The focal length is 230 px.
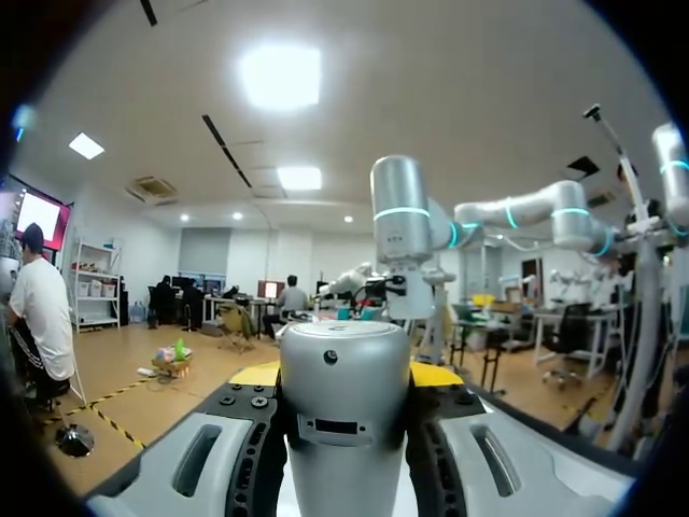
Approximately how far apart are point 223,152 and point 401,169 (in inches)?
111.20

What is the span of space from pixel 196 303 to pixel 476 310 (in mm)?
5902

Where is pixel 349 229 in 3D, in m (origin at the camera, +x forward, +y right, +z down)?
(4.930, -0.017, -0.798)

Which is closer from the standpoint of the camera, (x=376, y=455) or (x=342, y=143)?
(x=376, y=455)

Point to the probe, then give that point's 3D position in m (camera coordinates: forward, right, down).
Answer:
[346, 430], at (0.064, -0.001, 0.056)

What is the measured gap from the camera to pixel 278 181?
3.189m

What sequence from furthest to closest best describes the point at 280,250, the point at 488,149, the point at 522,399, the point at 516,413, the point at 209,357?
the point at 280,250
the point at 209,357
the point at 488,149
the point at 522,399
the point at 516,413

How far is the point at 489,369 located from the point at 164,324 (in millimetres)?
5930

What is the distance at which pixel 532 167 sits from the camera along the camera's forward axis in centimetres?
204.8

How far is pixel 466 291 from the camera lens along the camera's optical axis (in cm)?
414.6

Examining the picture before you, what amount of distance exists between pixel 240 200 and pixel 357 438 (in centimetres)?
439.7

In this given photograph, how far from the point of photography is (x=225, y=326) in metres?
3.396

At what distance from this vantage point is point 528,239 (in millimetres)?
3899

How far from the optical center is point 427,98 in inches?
59.10

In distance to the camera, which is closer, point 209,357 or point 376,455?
point 376,455

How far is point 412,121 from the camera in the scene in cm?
184.0

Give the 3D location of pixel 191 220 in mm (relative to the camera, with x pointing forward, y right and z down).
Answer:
(4231, -3643, -1063)

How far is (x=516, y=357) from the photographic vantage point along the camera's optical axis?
2716 mm
